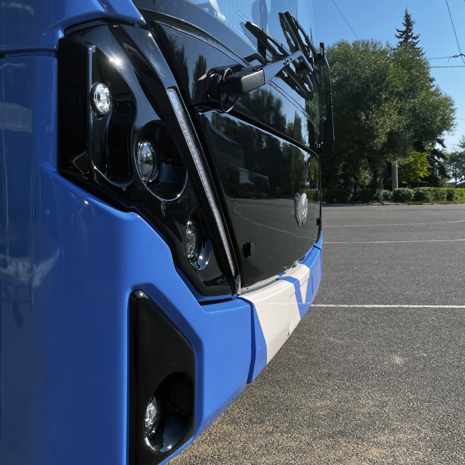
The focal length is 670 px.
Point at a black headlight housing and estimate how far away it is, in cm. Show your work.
Pixel: (123, 140)
Endpoints: (74, 28), (214, 294)
Size in pixels = √((214 − 74)² + (294 − 28)²) = 301 px
Real size ≈ 73.9 cm
Depth = focal length × real size ÷ size in pixels = 670 × 73.9 ÷ 301 = 164.5 cm
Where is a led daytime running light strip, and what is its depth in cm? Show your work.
Pixel: (199, 169)
Endpoints: (171, 88), (234, 274)
Size in pixels = √((234 − 171)² + (274 − 88)²) = 196 px
Real size ≈ 53.1 cm
Depth = focal length × real size ÷ size in pixels = 670 × 53.1 ÷ 196 = 181.5 cm
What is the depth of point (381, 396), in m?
2.69
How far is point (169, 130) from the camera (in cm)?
173.4
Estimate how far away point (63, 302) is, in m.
1.57
